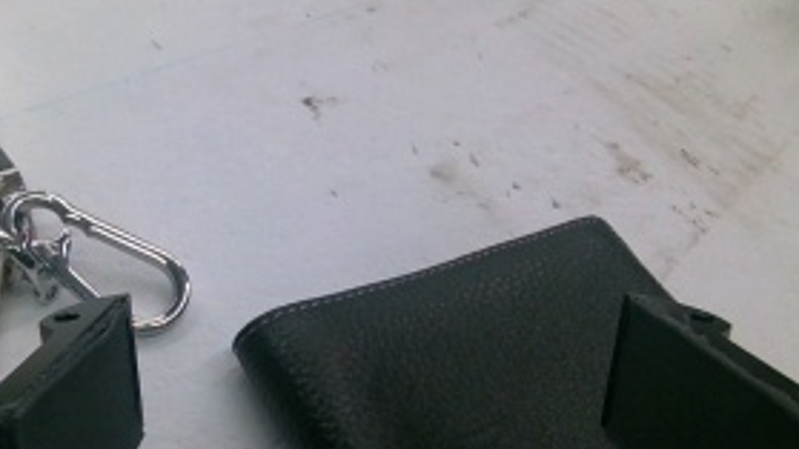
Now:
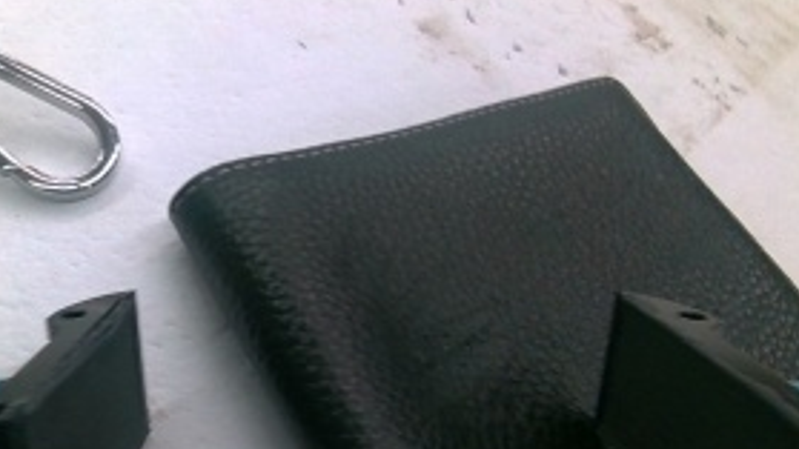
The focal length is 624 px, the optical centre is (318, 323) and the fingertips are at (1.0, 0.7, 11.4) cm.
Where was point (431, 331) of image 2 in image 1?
[450, 445]
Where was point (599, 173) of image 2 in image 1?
[587, 301]
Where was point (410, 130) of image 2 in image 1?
[428, 270]
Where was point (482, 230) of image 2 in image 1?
[489, 355]
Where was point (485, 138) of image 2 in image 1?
[489, 275]
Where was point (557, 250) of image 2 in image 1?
[553, 370]
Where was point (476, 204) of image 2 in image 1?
[484, 333]
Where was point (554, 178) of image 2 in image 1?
[548, 308]
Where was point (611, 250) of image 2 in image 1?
[600, 369]
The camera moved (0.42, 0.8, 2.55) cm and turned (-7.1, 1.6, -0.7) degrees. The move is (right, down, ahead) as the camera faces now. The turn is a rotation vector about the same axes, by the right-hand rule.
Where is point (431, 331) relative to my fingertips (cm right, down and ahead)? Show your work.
Same point in image 1: (450, 445)
Lens distortion: small
Corrected for the turn = (450, 445) rotated by (7.1, -1.6, 0.7) degrees = (429, 367)
Disparity in y = 367 - 331 = 36 px
Pixels from centre = 367 - 323 = 44 px
Depth = (focal length × move down - pixels from centre × move ahead) / disparity = (624 × 0.8 - 44 × 2.55) / 36 = (499.2 - 112.2) / 36 = 387 / 36 = 10.8 cm
Right of the camera = (x - centre x) × depth / focal length = (431 - 318) × 10.8 / 624 = 2.0 cm
Down from the camera = (y - centre y) × depth / focal length = (331 - 323) × 10.8 / 624 = 0.1 cm
From the fingertips = (right, down, depth) - fingertips = (2.0, 0.1, 10.8) - (1.0, 0.7, 11.4) = (1.0, -0.6, -0.6) cm
Between the fingers? yes
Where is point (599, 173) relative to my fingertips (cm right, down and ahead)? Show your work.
Same point in image 1: (587, 301)
Lens distortion: small
Corrected for the turn = (587, 301) rotated by (7.1, -1.6, 0.7) degrees = (570, 227)
Disparity in y = 227 - 173 = 54 px
Pixels from centre = 227 - 323 = -96 px
Depth = (focal length × move down - pixels from centre × move ahead) / disparity = (624 × 0.8 - (-96) × 2.55) / 54 = (499.2 - (-244.8)) / 54 = 744 / 54 = 13.8 cm
Right of the camera = (x - centre x) × depth / focal length = (599 - 318) × 13.8 / 624 = 6.2 cm
Down from the camera = (y - centre y) × depth / focal length = (173 - 323) × 13.8 / 624 = -3.3 cm
From the fingertips = (right, down, depth) - fingertips = (6.2, -3.3, 13.8) - (1.0, 0.7, 11.4) = (5.2, -4.0, 2.4) cm
Between the fingers? no
